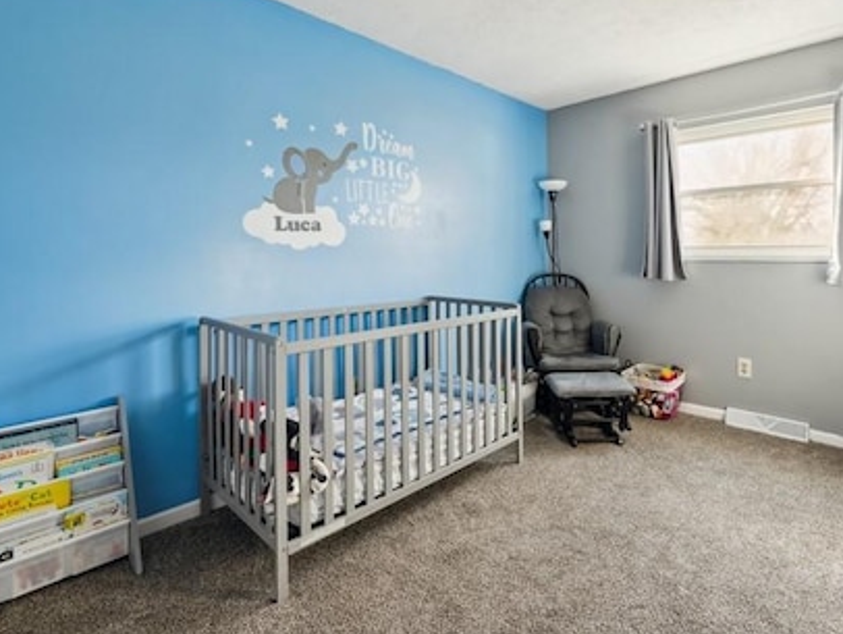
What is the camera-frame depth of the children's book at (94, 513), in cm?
163.5
